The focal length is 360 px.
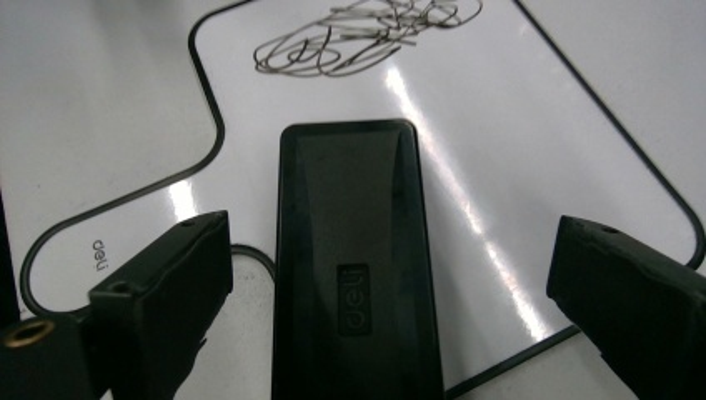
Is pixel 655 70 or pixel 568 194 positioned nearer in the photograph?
pixel 568 194

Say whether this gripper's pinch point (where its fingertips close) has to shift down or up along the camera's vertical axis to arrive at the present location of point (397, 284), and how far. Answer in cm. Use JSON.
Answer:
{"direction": "down", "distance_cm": 1.9}

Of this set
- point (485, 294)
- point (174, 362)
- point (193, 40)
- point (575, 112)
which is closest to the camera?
point (174, 362)

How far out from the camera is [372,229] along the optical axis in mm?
117

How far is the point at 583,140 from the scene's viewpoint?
156 millimetres

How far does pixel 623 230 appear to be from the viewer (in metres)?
0.143

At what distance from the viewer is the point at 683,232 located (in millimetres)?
142

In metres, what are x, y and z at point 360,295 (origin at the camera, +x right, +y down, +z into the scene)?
(0.002, 0.029, 0.110)

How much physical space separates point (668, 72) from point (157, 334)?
22.9 cm

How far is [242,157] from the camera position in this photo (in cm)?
16.0

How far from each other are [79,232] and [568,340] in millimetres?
198

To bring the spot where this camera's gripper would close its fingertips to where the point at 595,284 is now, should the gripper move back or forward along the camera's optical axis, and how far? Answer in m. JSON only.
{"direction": "back", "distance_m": 0.035}

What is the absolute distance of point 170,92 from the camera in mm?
175

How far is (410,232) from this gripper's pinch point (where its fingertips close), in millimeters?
11

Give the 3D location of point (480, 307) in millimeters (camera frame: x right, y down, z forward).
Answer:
(48, 40, 136)

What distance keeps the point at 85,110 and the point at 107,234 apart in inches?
2.69

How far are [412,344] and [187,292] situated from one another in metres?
0.065

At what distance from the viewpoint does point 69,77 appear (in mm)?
182

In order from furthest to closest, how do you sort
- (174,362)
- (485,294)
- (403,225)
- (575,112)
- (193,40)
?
(193,40), (575,112), (485,294), (403,225), (174,362)

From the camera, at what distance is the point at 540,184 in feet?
0.494

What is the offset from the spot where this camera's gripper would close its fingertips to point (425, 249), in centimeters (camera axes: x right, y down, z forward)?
(1.4, 0.9, 0.2)

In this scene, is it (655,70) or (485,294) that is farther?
(655,70)

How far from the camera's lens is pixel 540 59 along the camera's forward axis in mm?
171

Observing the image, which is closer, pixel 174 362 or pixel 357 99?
pixel 174 362

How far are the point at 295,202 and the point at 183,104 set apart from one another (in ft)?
0.306

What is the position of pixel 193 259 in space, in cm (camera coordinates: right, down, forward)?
(-3.2, 1.2, 7.2)

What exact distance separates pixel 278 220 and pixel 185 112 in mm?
90
